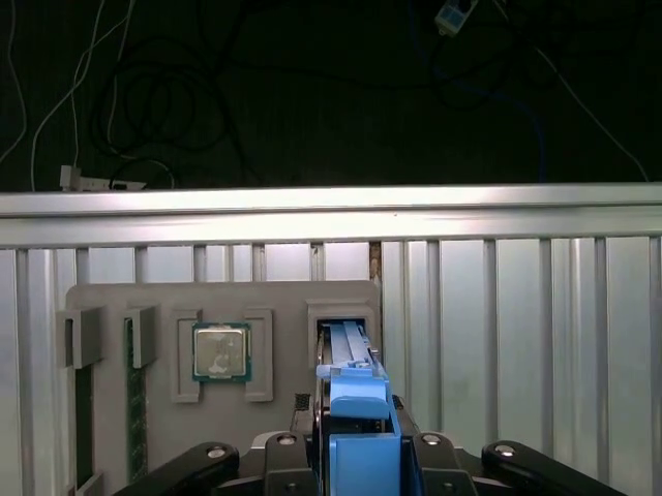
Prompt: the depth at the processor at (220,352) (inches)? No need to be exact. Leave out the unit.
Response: 10

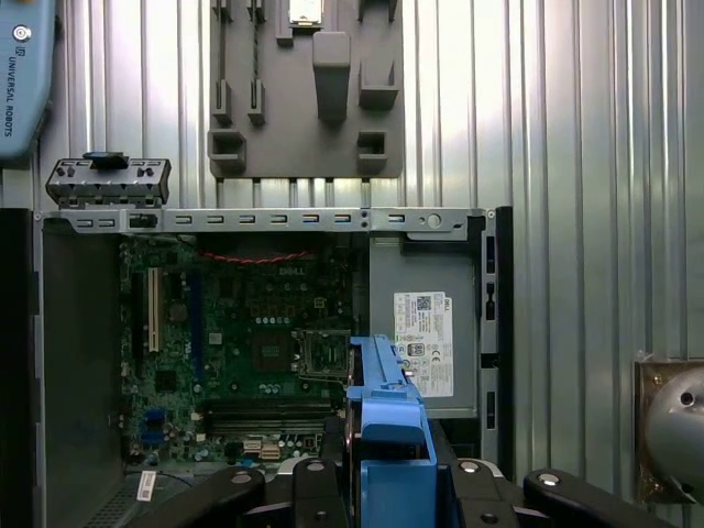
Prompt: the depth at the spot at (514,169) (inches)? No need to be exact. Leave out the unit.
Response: 19

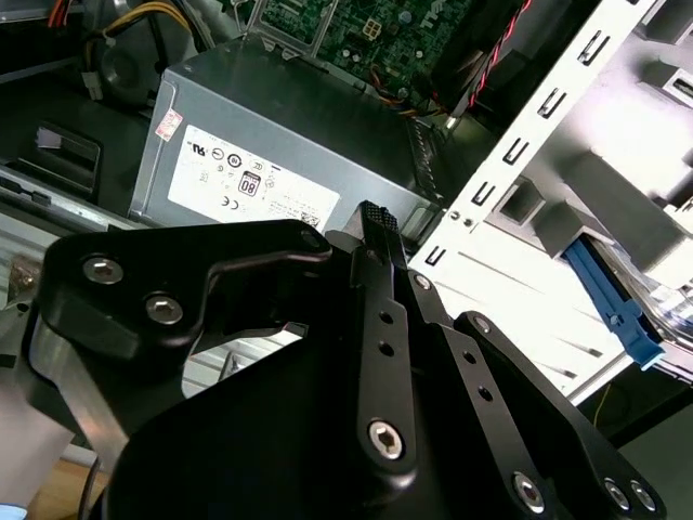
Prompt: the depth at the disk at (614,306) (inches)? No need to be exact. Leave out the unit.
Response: 11

